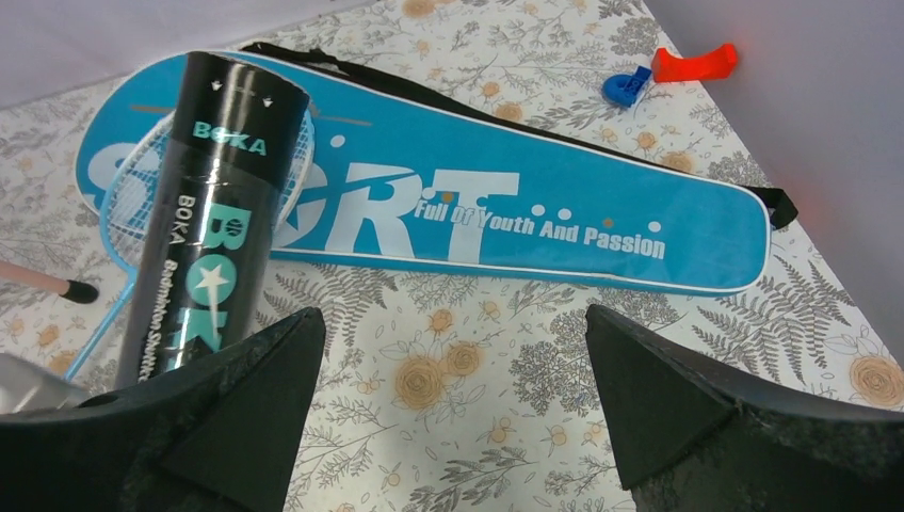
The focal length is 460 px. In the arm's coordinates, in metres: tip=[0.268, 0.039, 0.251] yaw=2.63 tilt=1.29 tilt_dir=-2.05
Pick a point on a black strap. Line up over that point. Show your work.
Black strap: at (368, 77)
Going straight down, the gripper lands at: (484, 406)
Offset right in the image: about -0.119 m
Offset up in the image: about 0.345 m
Image right, in the arm's axes = (cos(yaw), sin(yaw)) = (cos(2.63), sin(2.63)) = (-0.872, 0.490)
Image up, in the arm's axes = (-sin(yaw), cos(yaw)) = (-0.490, -0.872)
Move = offset right * image right + offset up * image up = -0.119 * (-0.872, 0.490) + 0.345 * (-0.490, -0.872) = (-0.065, -0.359) m
Target = tip + move = (0.268, 0.039) + (-0.065, -0.359) = (0.203, -0.320) m
Length of the move = sqrt((-0.065)^2 + (-0.359)^2) = 0.365 m
Already lined up (within 0.02 m)? 0.365 >= 0.02, so no
